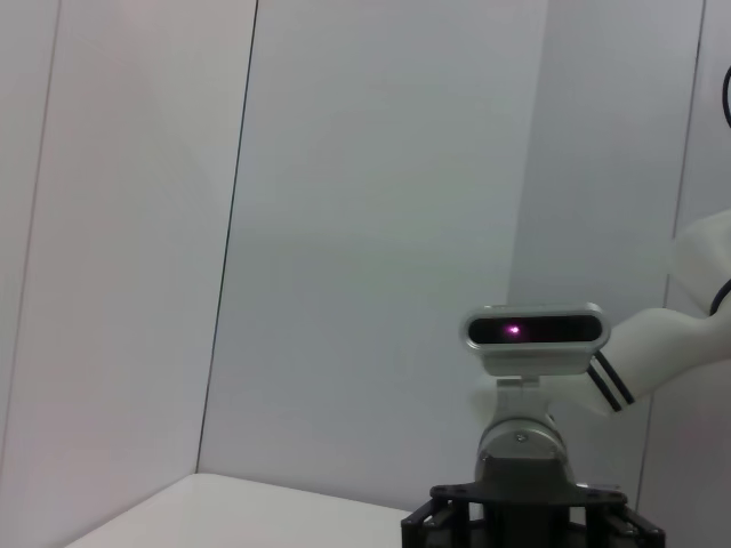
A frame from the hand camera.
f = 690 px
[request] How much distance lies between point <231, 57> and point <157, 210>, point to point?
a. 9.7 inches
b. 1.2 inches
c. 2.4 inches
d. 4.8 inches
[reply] a.
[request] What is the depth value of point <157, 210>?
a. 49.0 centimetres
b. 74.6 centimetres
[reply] b.
